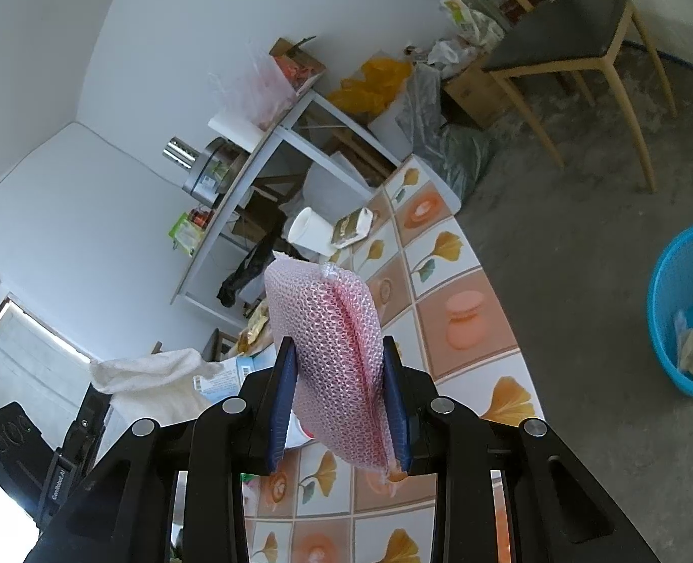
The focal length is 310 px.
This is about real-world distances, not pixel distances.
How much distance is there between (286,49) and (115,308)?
209.2 centimetres

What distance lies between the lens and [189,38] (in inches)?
59.55

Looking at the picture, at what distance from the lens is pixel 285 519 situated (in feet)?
0.909

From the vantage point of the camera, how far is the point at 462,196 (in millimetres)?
1053

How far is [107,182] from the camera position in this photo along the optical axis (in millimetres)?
2002

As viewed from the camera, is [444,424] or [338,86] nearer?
[444,424]

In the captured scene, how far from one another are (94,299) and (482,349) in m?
2.325

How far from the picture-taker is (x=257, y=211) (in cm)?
212.5

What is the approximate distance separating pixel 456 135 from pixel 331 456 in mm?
1180

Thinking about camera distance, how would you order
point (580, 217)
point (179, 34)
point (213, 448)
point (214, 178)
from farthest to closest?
1. point (179, 34)
2. point (214, 178)
3. point (580, 217)
4. point (213, 448)

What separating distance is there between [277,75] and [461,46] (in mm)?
917

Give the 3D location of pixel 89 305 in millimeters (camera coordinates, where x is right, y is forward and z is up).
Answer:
(-1761, 1585, -185)

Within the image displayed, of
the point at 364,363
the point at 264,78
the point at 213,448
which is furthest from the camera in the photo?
the point at 264,78

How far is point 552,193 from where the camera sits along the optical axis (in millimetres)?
755

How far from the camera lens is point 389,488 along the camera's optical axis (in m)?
0.210

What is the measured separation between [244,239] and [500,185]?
1736 mm

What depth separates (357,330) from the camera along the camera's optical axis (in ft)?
0.323

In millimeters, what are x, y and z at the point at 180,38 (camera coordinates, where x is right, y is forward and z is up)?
(-1213, 1503, 1778)

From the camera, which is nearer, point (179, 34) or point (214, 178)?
point (214, 178)

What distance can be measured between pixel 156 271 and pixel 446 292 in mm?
2349

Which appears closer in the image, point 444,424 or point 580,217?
point 444,424

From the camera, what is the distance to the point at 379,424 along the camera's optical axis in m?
0.102

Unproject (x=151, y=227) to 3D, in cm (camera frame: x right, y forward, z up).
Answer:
(-161.0, 217.9, 43.8)
